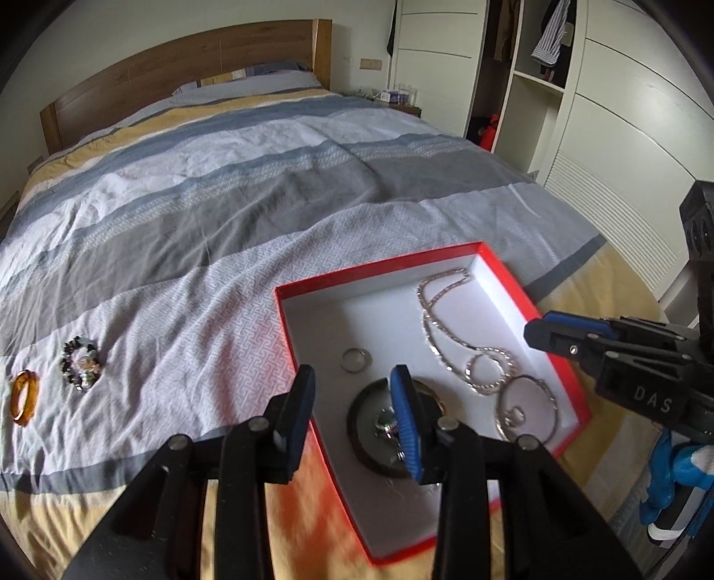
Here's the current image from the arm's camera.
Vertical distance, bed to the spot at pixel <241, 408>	0 inches
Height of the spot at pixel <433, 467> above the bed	4 inches
